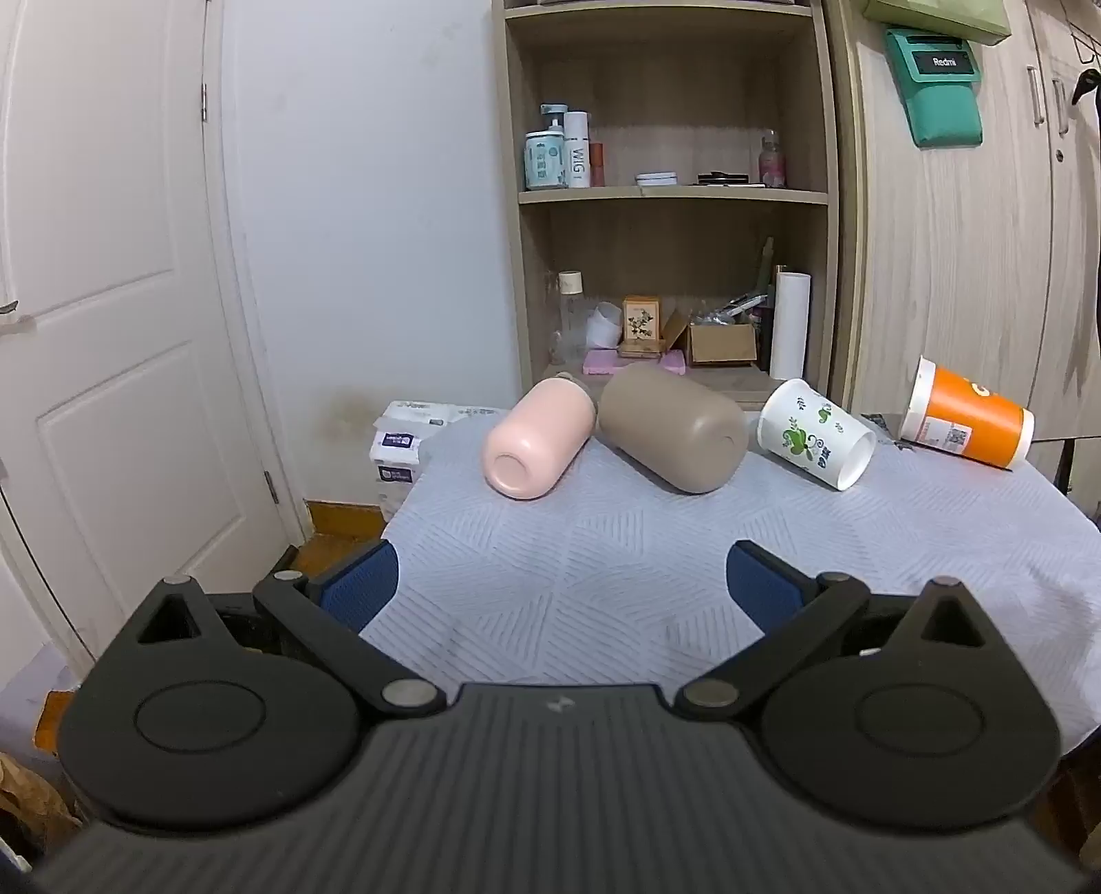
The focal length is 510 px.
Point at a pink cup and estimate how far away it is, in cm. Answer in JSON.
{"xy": [537, 437], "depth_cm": 35.5}
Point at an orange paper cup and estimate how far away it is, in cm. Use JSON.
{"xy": [967, 420], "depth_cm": 34.5}
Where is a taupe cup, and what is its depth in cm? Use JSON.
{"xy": [675, 427], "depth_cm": 34.6}
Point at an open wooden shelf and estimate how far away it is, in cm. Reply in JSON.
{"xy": [671, 193], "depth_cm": 65.9}
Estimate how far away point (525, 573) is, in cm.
29.8
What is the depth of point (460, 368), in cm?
122.5
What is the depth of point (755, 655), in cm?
6.8
